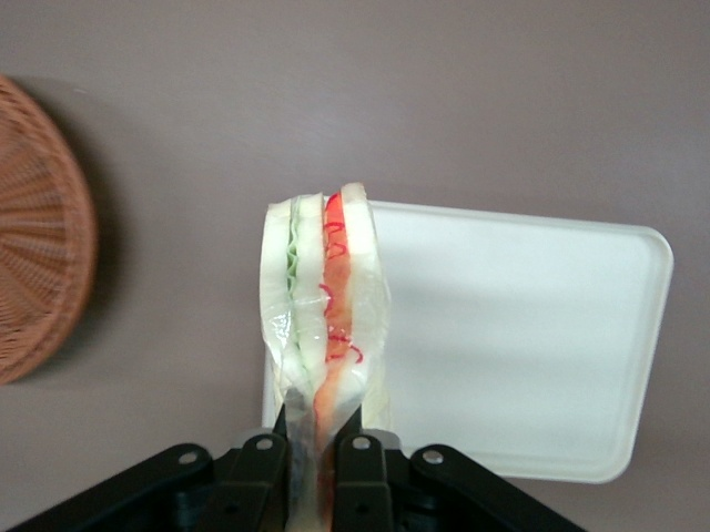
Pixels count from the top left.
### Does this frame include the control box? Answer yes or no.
No

### At which pixel can you see the cream tray, and how far away, in m?
column 521, row 333, 0.43m

### is there a sandwich here
Answer yes or no.
Yes

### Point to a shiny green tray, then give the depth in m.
No shiny green tray in view

### Tell me how far into the scene the reddish-brown wicker basket sits, measured from the camera. Report lengths in m. No need to be exact.
About 0.39m

